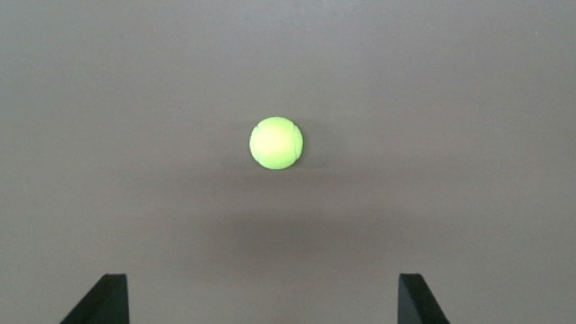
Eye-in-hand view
**Give the pixel coordinates of the tennis ball.**
(x=276, y=144)

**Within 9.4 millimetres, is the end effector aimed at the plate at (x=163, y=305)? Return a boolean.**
can't see any plate

